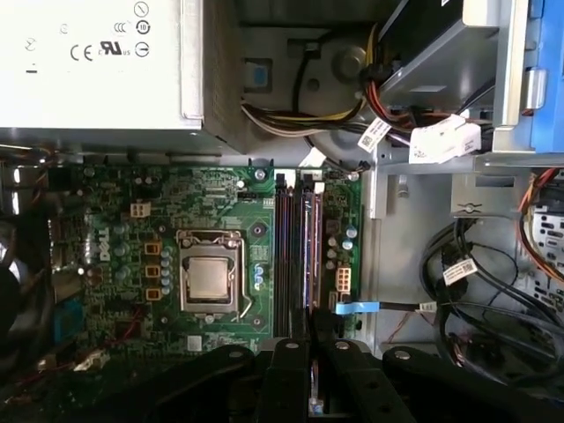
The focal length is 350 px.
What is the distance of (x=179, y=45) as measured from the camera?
0.402 feet

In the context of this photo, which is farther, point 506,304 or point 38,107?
point 506,304

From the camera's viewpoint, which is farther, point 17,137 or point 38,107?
point 17,137

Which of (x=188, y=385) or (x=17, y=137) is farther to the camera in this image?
(x=17, y=137)

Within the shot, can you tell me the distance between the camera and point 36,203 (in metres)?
0.23

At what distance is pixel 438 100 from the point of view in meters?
0.24

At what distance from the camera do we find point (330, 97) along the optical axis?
27.3 cm

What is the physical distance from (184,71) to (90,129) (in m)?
0.04

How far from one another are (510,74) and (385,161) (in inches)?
6.19

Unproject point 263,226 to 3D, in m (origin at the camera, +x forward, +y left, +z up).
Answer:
(0.274, 0.015, -0.008)

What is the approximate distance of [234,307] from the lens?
10.92 inches

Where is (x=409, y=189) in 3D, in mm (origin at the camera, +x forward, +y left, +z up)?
(289, -105, 22)

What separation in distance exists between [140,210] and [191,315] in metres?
0.09

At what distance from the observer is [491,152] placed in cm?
12.9

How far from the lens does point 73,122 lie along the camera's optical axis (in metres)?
0.12

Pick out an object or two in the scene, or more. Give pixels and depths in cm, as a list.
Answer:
- motherboard (115,221): 27.2 cm
- processor socket (211,278): 27.3 cm

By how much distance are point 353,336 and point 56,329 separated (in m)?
0.23

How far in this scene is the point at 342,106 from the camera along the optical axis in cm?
27.4
